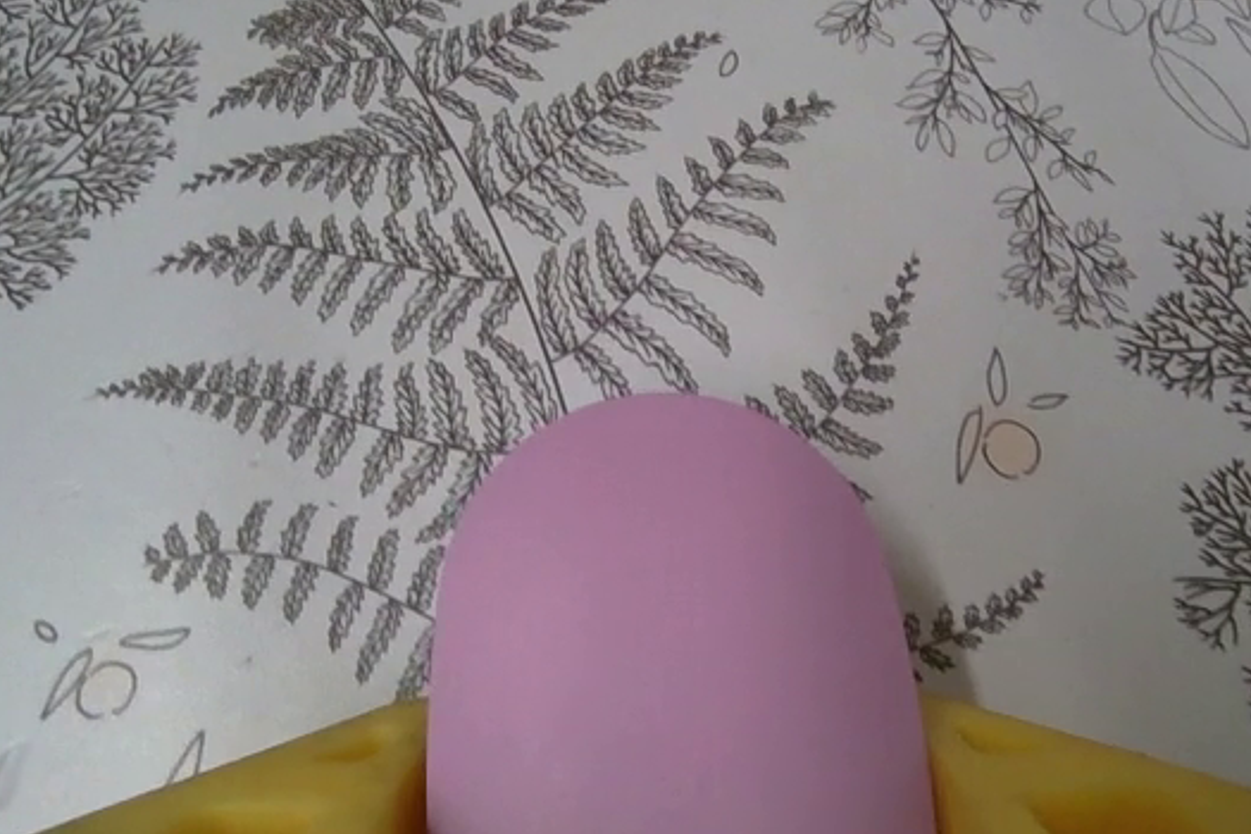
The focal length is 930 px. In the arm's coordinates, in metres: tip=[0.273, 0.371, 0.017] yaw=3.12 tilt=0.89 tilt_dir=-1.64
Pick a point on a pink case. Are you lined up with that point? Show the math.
Pink case: pixel (680, 630)
Where the gripper would land if it went straight down: (674, 744)
Offset right in the image ≈ -0.002 m
Offset up in the image ≈ 0.006 m
Image right, in the arm's axes = (cos(yaw), sin(yaw)) = (cos(3.12), sin(3.12)) = (-1.000, 0.022)
Image up, in the arm's axes = (-sin(yaw), cos(yaw)) = (-0.022, -1.000)
Move = offset right × image right + offset up × image up = -0.002 × (-1.000, 0.022) + 0.006 × (-0.022, -1.000) = (0.002, -0.006) m
Target = tip + move = (0.273, 0.371) + (0.002, -0.006) = (0.275, 0.365) m
Length of the move = √(0.002² + (-0.006)²) = 0.006 m
Lined up (within 0.02 m)? 0.006 < 0.02, so yes
